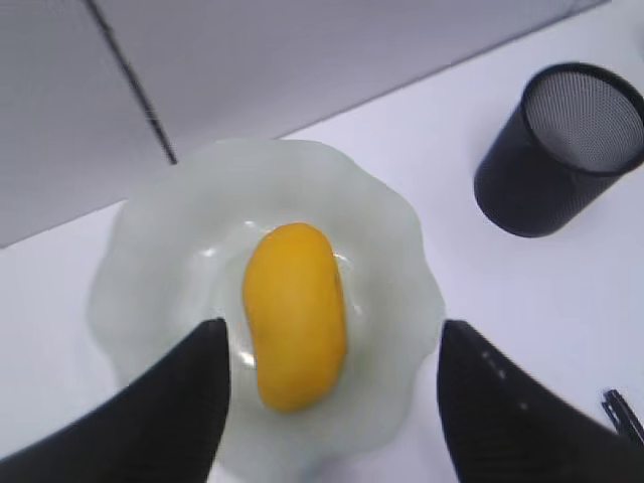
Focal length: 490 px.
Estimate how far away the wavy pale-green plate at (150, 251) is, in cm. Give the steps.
True size ≈ 22.0 cm
Edges: (135, 192), (411, 410)
Apparent size = √((411 - 135)² + (410 - 192)²) = 352 px
Depth = focal length × true size / apparent size = 490 × 22.0 / 352 = 30.6 cm
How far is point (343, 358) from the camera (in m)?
0.313
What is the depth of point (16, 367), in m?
0.333
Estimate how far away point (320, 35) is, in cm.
33.3
